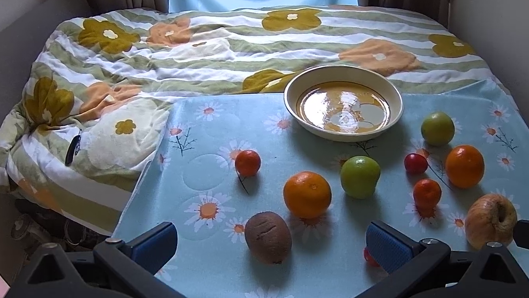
Input: Set the gripper width for the brown kiwi near (268, 236): how wide is it?
Output: about 4.9 cm
Input: Tell me how far it is between the cream bowl near (343, 81) and the daisy-print blue cloth near (213, 176).
Output: about 30.7 cm
Input: Width of the orange near (307, 195) please.
Output: about 5.9 cm
Input: How far does the cream bowl near (343, 81) lie from the point of view of this shot?
Output: about 54.1 cm
Input: What's the depth of the orange near (307, 195) in this frame?
Output: about 33.4 cm
